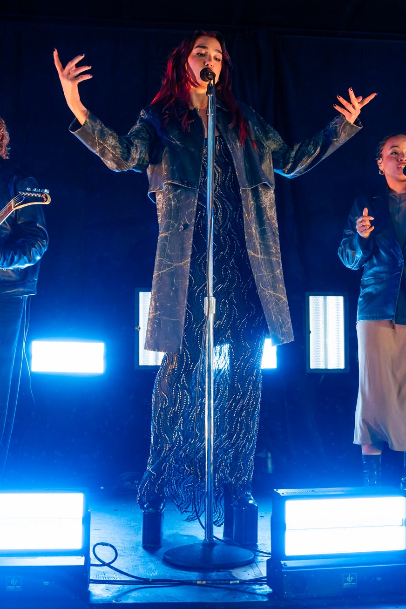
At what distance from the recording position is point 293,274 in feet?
13.7

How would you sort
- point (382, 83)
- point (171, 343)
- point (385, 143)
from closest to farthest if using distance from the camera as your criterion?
point (171, 343) < point (385, 143) < point (382, 83)

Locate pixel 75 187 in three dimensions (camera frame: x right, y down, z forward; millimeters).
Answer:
(-757, -691, 4055)

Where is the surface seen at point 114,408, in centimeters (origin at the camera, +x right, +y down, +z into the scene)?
(-52, 61, 405)

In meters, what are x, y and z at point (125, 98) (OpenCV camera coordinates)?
(-0.46, -1.23, 4.10)

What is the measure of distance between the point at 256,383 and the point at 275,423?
169cm

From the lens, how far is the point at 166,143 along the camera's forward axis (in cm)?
244

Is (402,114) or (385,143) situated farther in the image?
(402,114)

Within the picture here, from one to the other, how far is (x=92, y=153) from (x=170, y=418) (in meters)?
2.17

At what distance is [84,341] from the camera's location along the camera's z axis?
12.8 feet

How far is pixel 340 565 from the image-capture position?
1992mm

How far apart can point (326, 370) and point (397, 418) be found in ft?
2.62

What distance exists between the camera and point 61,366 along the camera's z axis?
3880mm

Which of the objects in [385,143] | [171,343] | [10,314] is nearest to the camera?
[171,343]

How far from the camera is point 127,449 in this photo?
4.03m

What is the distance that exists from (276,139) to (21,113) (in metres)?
2.04

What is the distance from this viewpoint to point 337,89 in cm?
430

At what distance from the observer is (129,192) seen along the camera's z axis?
13.4 ft

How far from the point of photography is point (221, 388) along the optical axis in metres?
2.45

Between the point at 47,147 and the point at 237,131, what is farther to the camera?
the point at 47,147

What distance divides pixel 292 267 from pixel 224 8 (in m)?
1.58

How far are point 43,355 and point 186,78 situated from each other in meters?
1.98

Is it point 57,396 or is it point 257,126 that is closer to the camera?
point 257,126
